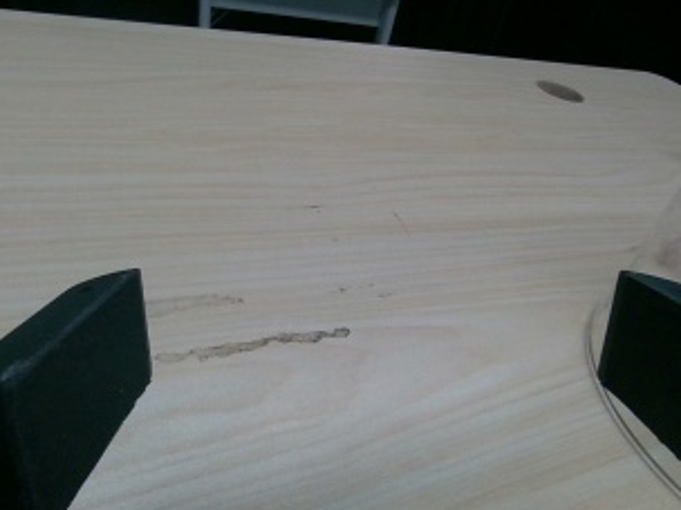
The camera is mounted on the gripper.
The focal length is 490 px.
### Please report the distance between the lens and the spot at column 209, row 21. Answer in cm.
It's 180.7 cm away.

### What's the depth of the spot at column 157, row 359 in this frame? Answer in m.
Close to 0.169 m.

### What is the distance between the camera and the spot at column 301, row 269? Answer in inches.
Its depth is about 8.6 in.

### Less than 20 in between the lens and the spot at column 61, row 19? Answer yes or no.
yes

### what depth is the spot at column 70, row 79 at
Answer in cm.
Roughly 30.9 cm from the viewpoint.

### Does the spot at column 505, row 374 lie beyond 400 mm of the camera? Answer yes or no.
no

